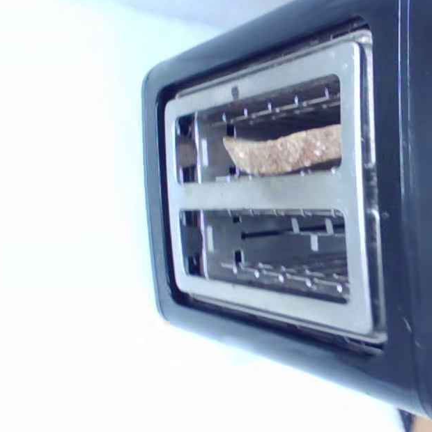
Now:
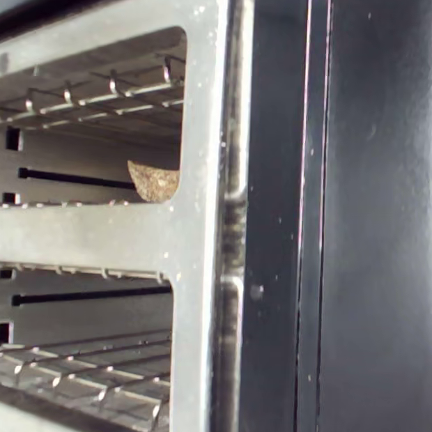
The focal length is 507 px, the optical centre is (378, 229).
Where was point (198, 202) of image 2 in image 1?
[352, 170]
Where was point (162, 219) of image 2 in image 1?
[334, 180]
